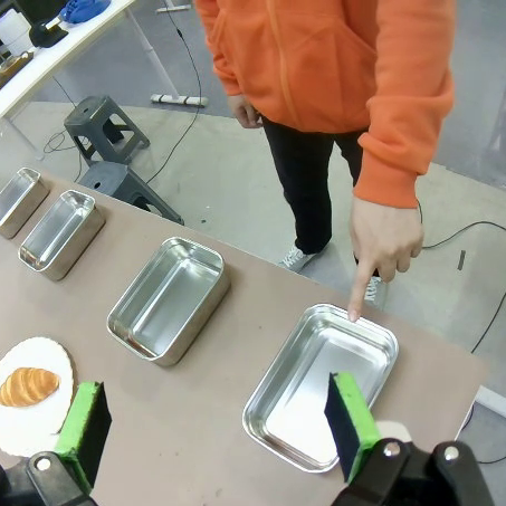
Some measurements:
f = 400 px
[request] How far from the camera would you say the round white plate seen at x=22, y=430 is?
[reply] 24.3 in
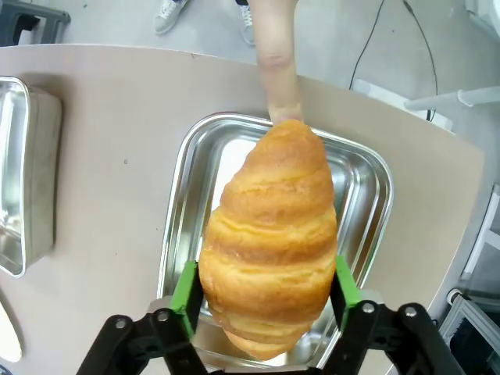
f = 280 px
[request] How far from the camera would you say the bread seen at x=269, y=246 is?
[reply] 4.0 in
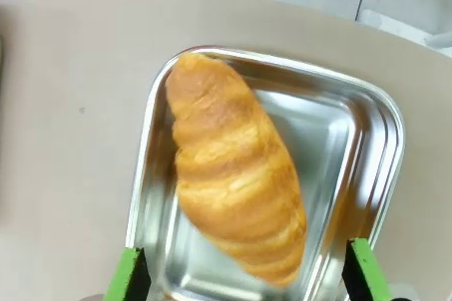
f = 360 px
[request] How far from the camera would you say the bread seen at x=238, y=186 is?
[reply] 6.0 in
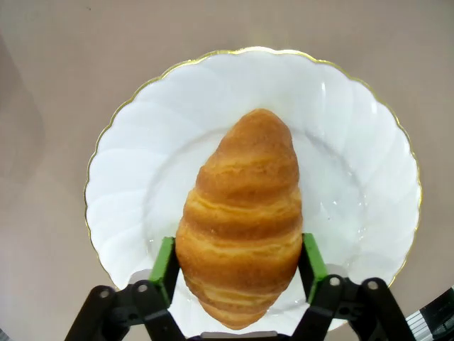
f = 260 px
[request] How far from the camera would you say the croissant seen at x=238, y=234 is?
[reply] 4.4 in
